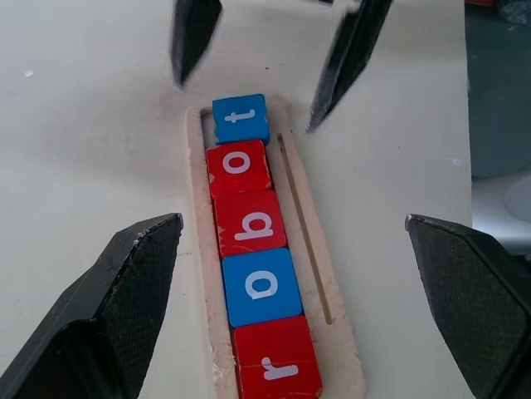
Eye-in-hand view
I'm curious how wide the blue block at [260, 282] is. Answer in cm. A rough figure will do. Number only. Answer: 3
